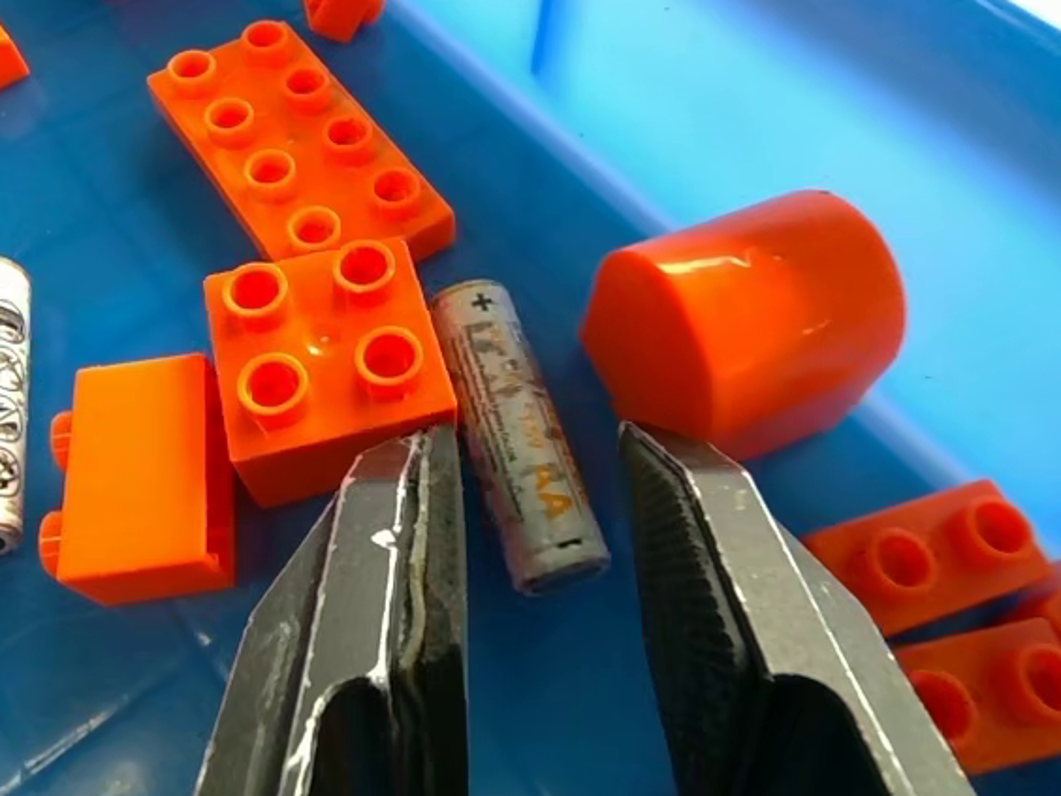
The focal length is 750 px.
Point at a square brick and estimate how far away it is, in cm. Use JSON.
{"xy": [326, 354], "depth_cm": 10.1}
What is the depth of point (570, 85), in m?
0.133
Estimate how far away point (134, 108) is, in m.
0.150
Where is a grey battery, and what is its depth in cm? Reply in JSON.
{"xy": [512, 433], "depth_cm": 10.2}
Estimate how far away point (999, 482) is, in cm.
10.4
